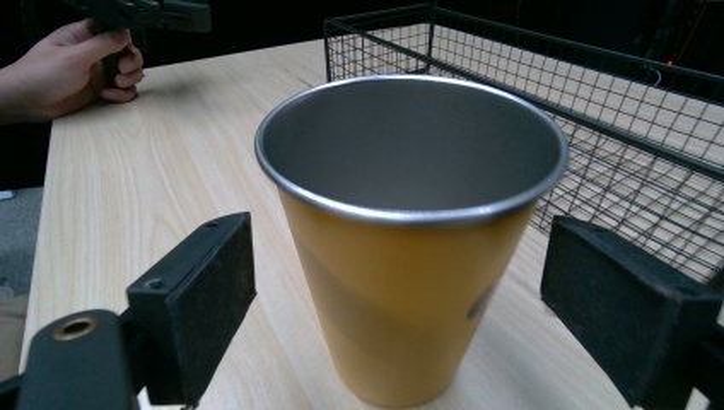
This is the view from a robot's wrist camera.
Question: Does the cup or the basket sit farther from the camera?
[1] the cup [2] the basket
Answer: [2]

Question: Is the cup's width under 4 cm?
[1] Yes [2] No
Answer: [2]

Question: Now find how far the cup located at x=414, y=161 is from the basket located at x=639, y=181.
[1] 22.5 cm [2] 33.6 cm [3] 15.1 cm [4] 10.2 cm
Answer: [1]

